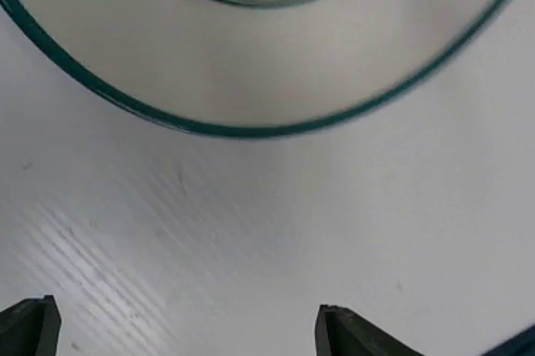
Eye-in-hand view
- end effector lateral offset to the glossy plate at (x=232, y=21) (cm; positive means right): 1.4
